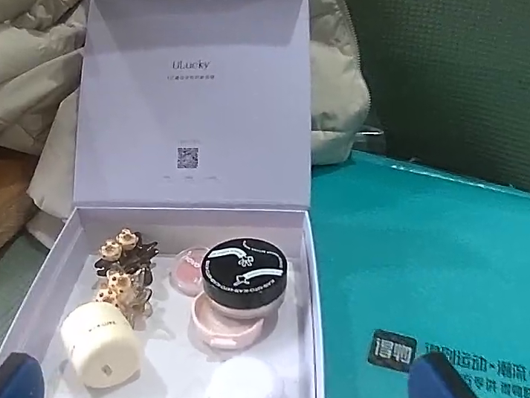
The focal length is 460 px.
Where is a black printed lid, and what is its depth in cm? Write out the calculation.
Position in the image: (243, 272)
Edge pixels: (202, 274), (286, 274)
Apparent size = 286 - 202 = 84 px
Actual size ≈ 6.5 cm
Distance = focal length · actual size / apparent size = 460 · 6.5 / 84 = 35.6 cm
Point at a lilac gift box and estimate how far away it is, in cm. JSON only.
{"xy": [193, 151], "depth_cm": 42.5}
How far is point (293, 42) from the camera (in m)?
0.415
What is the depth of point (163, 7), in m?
0.428
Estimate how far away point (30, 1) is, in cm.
41.1
